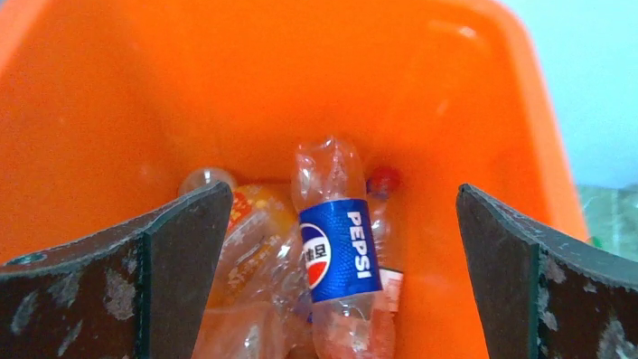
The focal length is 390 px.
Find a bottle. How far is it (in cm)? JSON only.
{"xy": [352, 325], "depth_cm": 28.7}
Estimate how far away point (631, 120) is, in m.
0.52
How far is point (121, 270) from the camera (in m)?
0.08
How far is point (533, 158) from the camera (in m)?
0.21
